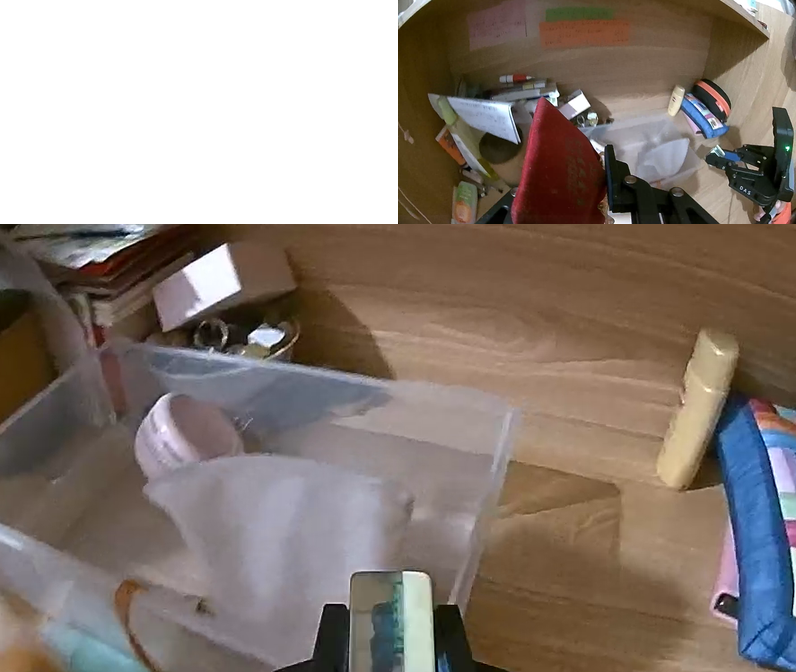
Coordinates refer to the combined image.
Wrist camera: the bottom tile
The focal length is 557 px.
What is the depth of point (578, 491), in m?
0.324
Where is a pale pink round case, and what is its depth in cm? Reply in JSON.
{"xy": [183, 439], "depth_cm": 27.2}
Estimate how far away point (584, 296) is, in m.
0.318
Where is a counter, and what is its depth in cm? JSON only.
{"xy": [663, 609], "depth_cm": 25.5}
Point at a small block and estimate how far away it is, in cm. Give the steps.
Position in the image: (394, 644)
Edges: (348, 646), (434, 646)
Apparent span = 434 - 348 = 86 px
True span ≈ 1.6 cm
Depth = focal length × true span / apparent span = 557 × 1.6 / 86 = 10.4 cm
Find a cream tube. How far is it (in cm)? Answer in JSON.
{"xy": [700, 407], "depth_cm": 27.8}
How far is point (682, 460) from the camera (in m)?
0.306
